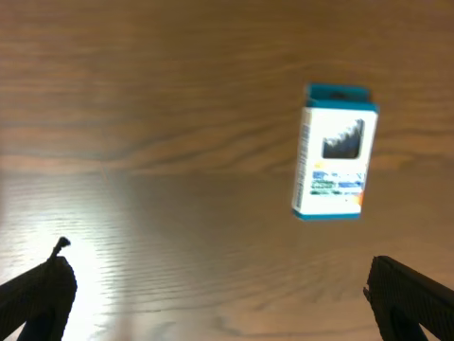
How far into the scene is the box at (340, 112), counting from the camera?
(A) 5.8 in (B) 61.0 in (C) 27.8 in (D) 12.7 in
(D)
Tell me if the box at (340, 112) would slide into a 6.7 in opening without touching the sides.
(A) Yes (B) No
(A)
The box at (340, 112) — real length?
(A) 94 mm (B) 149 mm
(B)
